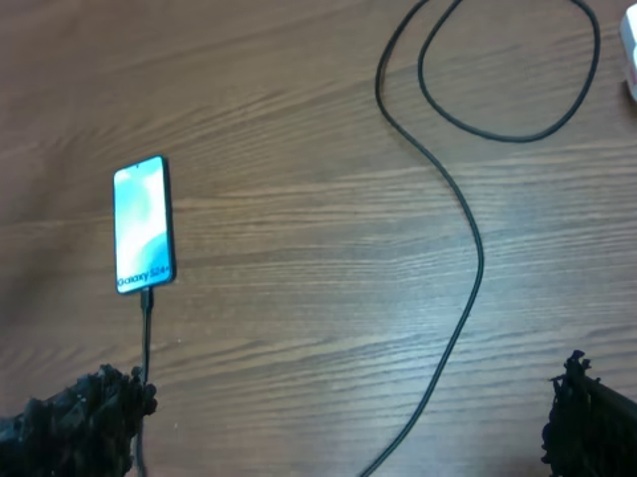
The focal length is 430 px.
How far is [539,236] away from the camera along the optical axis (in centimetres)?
37.2

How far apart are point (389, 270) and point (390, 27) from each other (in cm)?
27.9

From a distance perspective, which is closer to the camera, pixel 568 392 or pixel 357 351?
pixel 568 392

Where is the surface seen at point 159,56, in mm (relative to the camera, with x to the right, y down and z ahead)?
(-212, -246, 592)

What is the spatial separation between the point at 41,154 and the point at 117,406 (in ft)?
2.13

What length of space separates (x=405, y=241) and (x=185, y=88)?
353mm

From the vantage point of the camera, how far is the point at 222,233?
1.594 ft

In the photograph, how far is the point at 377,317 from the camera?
0.40 m

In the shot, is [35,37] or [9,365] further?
[35,37]

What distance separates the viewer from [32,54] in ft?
2.26

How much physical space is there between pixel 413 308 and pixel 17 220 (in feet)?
1.77

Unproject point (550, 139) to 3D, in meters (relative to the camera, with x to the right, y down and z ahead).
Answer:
(0.218, -0.093, 0.388)

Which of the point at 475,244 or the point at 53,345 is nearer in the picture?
the point at 475,244

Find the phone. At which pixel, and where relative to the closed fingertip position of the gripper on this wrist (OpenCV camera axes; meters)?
[142,223], offset (-0.211, -0.052, 0.423)

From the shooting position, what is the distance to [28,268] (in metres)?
0.57

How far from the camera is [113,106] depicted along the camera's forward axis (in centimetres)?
59.8

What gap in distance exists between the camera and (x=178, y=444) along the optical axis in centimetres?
44.1

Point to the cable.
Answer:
(481, 252)

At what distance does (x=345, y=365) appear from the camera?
404 millimetres
